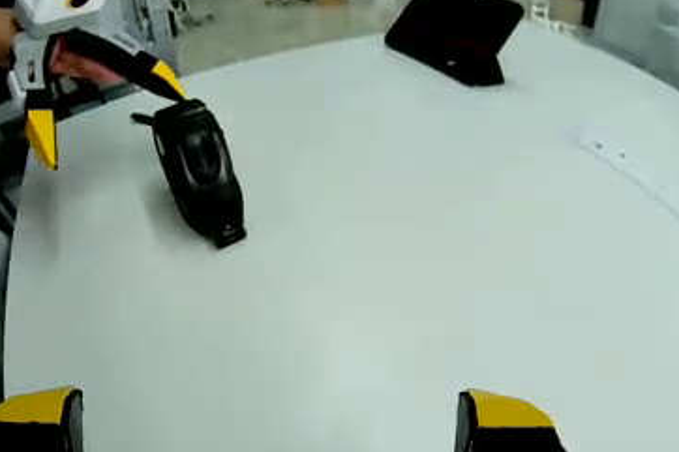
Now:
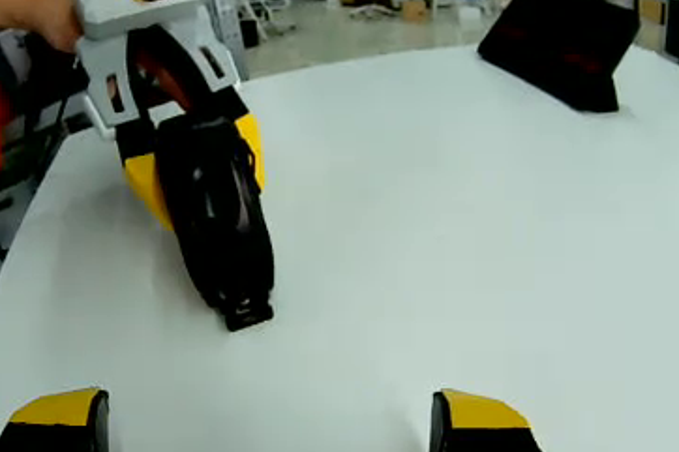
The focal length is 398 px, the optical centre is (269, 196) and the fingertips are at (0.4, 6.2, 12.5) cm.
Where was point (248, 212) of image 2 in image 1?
[225, 169]
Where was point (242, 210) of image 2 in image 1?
[222, 168]
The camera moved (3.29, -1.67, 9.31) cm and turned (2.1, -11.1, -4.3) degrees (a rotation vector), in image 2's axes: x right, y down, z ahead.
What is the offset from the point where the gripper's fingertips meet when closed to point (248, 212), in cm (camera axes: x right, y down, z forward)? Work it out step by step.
Same point in image 1: (225, 169)
Lens distortion: small
Corrected for the turn = (225, 169) rotated by (-2.1, 11.1, 4.3) degrees = (304, 183)
Disparity in x = 304 − 248 = 56 px
Pixels from centre = 304 − 269 = 35 px
Depth = (focal length × move right − pixels from centre × move ahead) ÷ disparity = (398 × 3.29 − 35 × 9.31) ÷ 56 = (1309.42 − 325.85) ÷ 56 = 983.57 ÷ 56 = 17.6 cm
Right of the camera = (x − centre x) × depth ÷ focal length = (248 − 269) × 17.6 ÷ 398 = -0.9 cm
Down from the camera = (y − centre y) × depth ÷ focal length = (212 − 196) × 17.6 ÷ 398 = 0.7 cm
From the fingertips = (right, down, depth) − fingertips = (-0.9, 0.7, 17.6) − (0.4, 6.2, 12.5) = (-1.3, -5.5, 5.1) cm
Between the fingers? no
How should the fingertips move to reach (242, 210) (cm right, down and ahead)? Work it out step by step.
Same point in image 1: (222, 168)
Lens distortion: small
Corrected for the turn = (222, 168) rotated by (-2.1, 11.1, 4.3) degrees = (301, 182)
Disparity in x = 301 − 242 = 59 px
Pixels from centre = 301 − 269 = 32 px
Depth = (focal length × move right − pixels from centre × move ahead) ÷ disparity = (398 × 3.29 − 32 × 9.31) ÷ 59 = (1309.42 − 297.92) ÷ 59 = 1011.5 ÷ 59 = 17.1 cm
Right of the camera = (x − centre x) × depth ÷ focal length = (242 − 269) × 17.1 ÷ 398 = -1.2 cm
Down from the camera = (y − centre y) × depth ÷ focal length = (210 − 196) × 17.1 ÷ 398 = 0.6 cm
From the fingertips = (right, down, depth) − fingertips = (-1.2, 0.6, 17.1) − (0.4, 6.2, 12.5) = (-1.6, -5.6, 4.6) cm
Between the fingers? no
